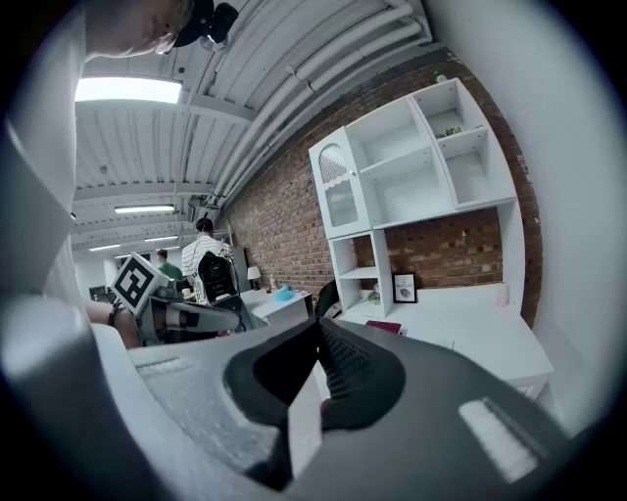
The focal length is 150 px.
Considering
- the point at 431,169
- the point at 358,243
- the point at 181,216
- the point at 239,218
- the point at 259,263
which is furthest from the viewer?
the point at 181,216

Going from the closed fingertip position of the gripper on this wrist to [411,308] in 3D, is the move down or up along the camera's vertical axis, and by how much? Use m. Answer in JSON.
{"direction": "down", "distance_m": 0.321}

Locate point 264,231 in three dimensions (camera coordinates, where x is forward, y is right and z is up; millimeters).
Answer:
(2077, -763, 223)

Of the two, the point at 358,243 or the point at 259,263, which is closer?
the point at 358,243

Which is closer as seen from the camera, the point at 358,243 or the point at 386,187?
the point at 386,187

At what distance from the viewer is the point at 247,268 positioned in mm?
2523

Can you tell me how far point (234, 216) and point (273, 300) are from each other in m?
2.164

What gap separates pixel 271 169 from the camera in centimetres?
181.0

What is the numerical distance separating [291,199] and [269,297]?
1174mm

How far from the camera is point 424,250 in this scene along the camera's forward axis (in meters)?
0.834

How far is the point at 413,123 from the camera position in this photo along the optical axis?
2.227 ft

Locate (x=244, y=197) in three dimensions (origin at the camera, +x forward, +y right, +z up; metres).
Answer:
(2.435, -1.294, 0.892)

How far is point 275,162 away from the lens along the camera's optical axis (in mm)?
1744

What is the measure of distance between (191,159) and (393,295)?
319.3cm

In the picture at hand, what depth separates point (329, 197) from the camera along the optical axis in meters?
0.898

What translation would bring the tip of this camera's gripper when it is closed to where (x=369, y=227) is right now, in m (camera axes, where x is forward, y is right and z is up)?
(0.640, 0.286, 0.154)

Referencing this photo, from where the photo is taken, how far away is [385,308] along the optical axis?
30.23 inches

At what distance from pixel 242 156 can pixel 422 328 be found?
2587mm

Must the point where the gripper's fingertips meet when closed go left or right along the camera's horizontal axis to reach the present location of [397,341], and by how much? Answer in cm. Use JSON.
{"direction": "right", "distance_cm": 5.2}

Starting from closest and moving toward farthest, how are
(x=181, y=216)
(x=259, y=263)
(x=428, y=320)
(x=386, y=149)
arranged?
(x=428, y=320) < (x=386, y=149) < (x=259, y=263) < (x=181, y=216)

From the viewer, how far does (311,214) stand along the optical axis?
1.436 m

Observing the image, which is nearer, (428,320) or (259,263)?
(428,320)

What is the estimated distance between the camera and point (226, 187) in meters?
2.270

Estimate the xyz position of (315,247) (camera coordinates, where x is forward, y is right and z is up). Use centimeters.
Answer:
(144.5, -0.6, -0.3)

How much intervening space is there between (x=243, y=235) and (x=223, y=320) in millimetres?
2740

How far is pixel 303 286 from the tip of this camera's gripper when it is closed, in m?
1.592

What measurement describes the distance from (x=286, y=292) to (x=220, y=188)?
2.132 metres
